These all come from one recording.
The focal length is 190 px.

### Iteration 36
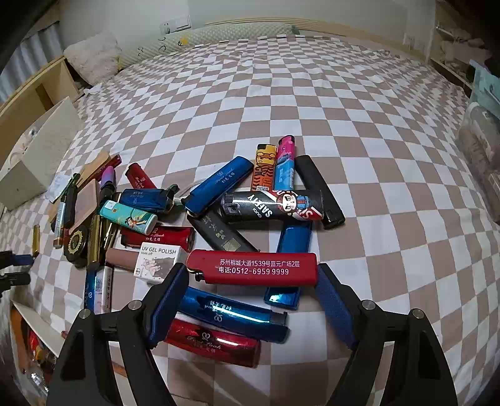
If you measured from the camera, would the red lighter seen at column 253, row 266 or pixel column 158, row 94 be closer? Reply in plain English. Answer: Between the red lighter seen at column 253, row 266 and pixel column 158, row 94, the one more in the foreground is the red lighter seen at column 253, row 266.
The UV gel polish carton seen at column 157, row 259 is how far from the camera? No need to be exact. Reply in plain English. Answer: The camera is separated from the UV gel polish carton seen at column 157, row 259 by 13 cm.
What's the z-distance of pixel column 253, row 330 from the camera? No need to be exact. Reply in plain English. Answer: The camera sees pixel column 253, row 330 at a depth of 11 cm.

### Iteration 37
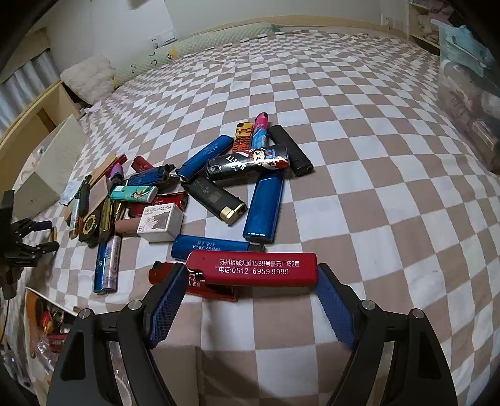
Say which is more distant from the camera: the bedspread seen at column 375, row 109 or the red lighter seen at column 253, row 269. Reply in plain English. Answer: Comparing the red lighter seen at column 253, row 269 and the bedspread seen at column 375, row 109, the more distant object is the bedspread.

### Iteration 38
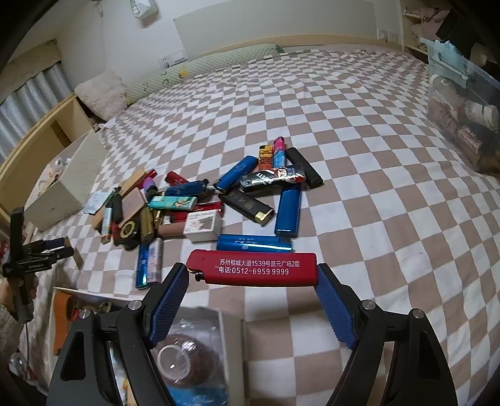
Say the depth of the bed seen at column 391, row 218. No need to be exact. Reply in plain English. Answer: The photo places the bed seen at column 391, row 218 at a depth of 18 cm.
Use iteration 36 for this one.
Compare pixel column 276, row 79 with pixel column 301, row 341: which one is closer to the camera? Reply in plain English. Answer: Checking pixel column 276, row 79 against pixel column 301, row 341, the one with less depth is pixel column 301, row 341.
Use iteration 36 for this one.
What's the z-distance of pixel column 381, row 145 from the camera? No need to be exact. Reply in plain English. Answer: The z-distance from the camera to pixel column 381, row 145 is 20 cm.
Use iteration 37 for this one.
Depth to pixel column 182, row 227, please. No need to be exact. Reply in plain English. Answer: The camera is separated from pixel column 182, row 227 by 18 cm.
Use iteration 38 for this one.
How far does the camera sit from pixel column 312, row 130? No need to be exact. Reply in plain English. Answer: In camera coordinates, pixel column 312, row 130 has a depth of 30 cm.
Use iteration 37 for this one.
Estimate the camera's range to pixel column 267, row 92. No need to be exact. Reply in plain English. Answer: Measured from the camera, pixel column 267, row 92 is 28 cm away.
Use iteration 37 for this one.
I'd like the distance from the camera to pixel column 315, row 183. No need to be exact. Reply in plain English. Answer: In camera coordinates, pixel column 315, row 183 has a depth of 17 cm.
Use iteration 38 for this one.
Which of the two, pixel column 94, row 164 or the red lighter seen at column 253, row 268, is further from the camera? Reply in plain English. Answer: Of pixel column 94, row 164 and the red lighter seen at column 253, row 268, the one sitting further away is pixel column 94, row 164.
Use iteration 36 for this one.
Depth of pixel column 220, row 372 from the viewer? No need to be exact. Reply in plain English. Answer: Looking through the camera, pixel column 220, row 372 is about 10 cm away.
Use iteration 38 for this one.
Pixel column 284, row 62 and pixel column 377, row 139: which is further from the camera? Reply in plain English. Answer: Of pixel column 284, row 62 and pixel column 377, row 139, the one with the larger depth is pixel column 284, row 62.
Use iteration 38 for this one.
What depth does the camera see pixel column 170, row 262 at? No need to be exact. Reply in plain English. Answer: From where the picture was taken, pixel column 170, row 262 is about 22 cm away.
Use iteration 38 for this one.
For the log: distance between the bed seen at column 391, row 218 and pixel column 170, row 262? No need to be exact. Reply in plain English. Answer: The 3D distance between the bed seen at column 391, row 218 and pixel column 170, row 262 comes to 26 cm.
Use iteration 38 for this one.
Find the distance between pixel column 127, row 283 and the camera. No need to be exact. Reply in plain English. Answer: The camera sees pixel column 127, row 283 at a depth of 21 cm.
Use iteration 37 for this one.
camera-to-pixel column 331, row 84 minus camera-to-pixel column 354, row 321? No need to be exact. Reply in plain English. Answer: With pixel column 354, row 321 set to zero depth, pixel column 331, row 84 sits at 20 cm.
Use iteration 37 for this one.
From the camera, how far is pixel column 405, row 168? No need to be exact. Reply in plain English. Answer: Along the camera's viewing axis, pixel column 405, row 168 is 15 cm out.
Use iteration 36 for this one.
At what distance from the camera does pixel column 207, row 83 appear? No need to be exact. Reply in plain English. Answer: Pixel column 207, row 83 sits 32 cm from the camera.
